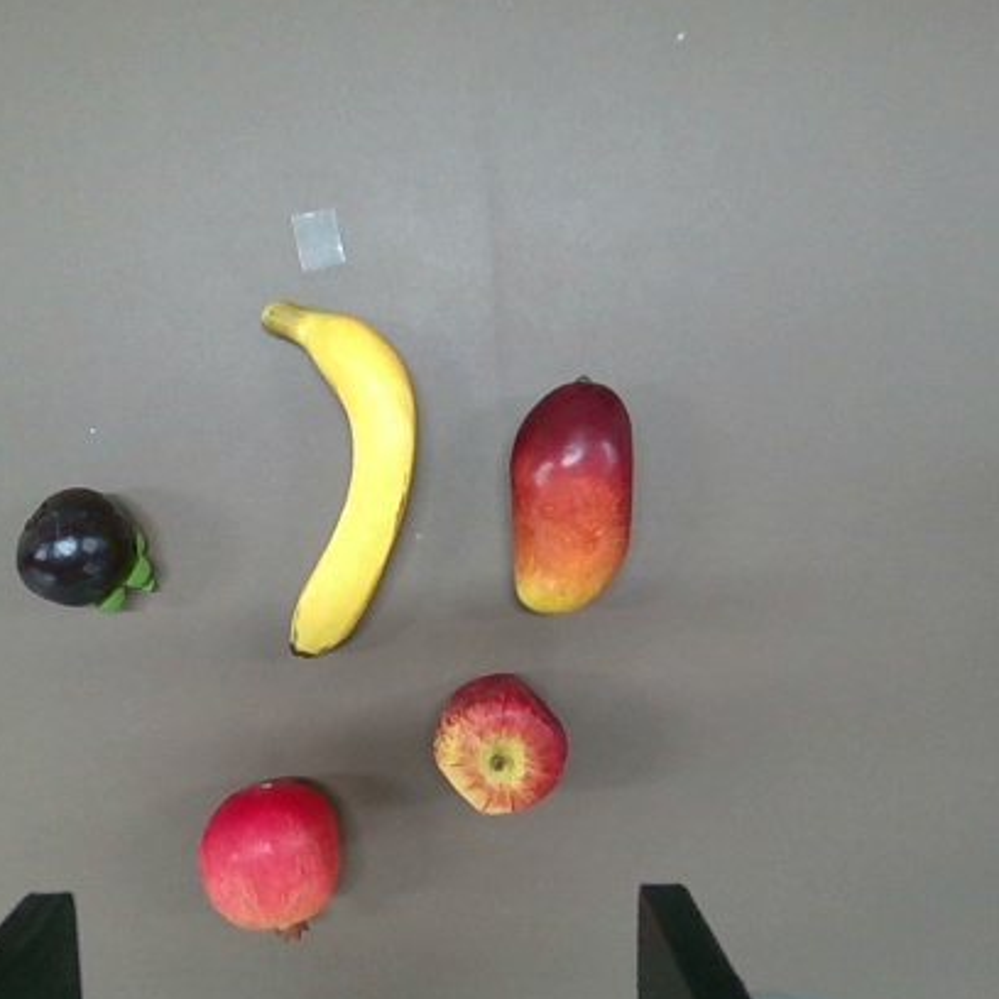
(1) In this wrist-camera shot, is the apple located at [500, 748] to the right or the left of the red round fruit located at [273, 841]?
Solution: right
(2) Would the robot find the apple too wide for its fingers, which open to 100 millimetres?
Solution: no
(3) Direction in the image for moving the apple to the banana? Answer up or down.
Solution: up
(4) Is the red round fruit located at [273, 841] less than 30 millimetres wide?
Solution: no
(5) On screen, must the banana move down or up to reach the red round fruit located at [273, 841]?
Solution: down
